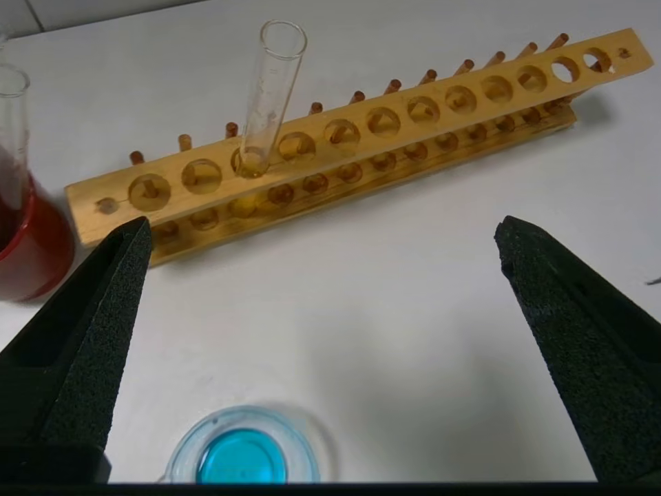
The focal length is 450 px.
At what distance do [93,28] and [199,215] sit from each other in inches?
7.72

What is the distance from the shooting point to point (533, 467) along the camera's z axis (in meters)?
0.33

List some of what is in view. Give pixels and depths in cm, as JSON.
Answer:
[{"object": "wooden rack", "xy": [405, 124], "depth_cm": 28.6}]

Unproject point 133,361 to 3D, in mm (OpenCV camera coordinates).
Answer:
(-134, 77, 291)

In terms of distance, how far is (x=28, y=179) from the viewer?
0.21 metres

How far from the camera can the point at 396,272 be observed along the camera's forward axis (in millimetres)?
351

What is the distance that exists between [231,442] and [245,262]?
124mm

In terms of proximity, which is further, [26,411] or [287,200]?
[287,200]

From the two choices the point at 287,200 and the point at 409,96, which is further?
the point at 287,200

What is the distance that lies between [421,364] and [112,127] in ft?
0.98

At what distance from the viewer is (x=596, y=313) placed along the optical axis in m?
0.09

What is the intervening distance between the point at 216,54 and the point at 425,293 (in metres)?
0.26

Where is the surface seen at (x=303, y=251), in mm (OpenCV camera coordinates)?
(-21, 3, 340)

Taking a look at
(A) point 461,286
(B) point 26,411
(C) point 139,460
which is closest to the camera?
(B) point 26,411

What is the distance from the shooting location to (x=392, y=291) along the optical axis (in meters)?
0.35

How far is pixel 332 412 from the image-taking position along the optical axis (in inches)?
12.22

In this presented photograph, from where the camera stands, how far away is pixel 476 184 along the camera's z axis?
39.1 cm

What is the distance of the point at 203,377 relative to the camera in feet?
0.98
